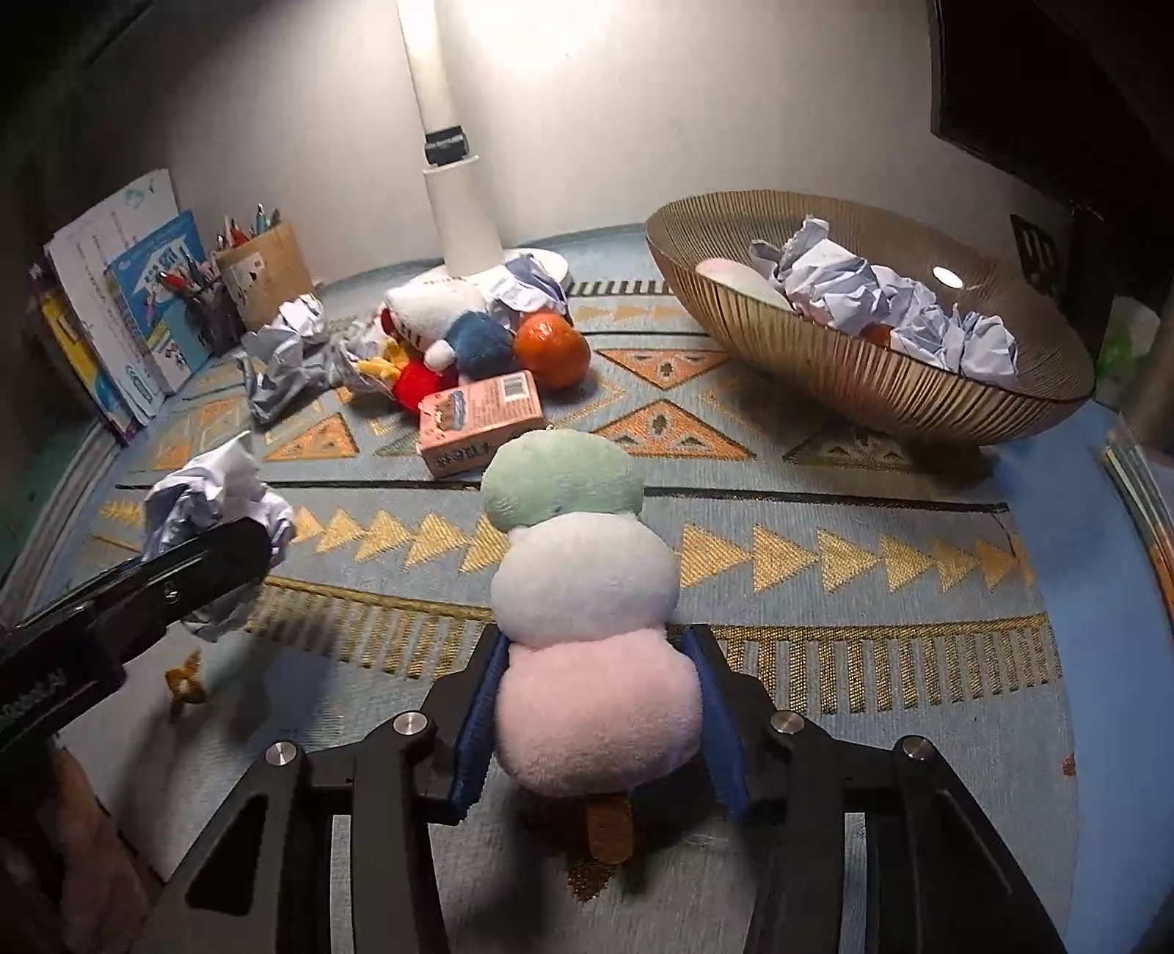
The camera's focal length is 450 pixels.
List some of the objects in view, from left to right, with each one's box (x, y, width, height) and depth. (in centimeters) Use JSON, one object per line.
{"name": "cardboard pen holder", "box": [214, 222, 100, 108], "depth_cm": 31.6}
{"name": "white blue plush toy", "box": [386, 279, 131, 104], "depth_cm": 21.0}
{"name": "pink small box", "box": [418, 371, 129, 106], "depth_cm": 18.9}
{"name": "orange fruit", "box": [514, 310, 77, 80], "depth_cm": 20.7}
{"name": "orange fruit", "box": [860, 323, 32, 26], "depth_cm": 18.1}

